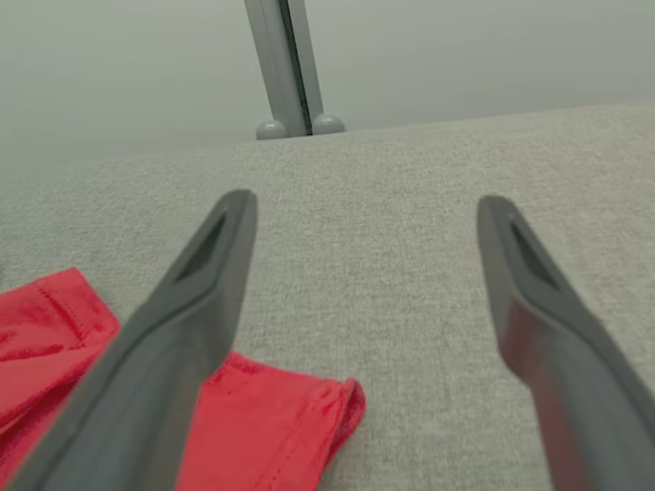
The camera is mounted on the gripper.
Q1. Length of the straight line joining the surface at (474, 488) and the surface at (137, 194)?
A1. roughly 256 millimeters

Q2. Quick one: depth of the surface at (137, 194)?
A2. roughly 343 millimeters

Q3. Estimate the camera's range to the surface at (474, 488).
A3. roughly 171 millimeters

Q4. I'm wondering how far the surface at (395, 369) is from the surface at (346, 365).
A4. roughly 18 millimeters

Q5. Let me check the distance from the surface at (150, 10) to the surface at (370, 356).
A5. roughly 534 millimeters

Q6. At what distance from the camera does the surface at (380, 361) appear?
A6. roughly 211 millimeters

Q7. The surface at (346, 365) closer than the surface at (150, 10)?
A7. yes

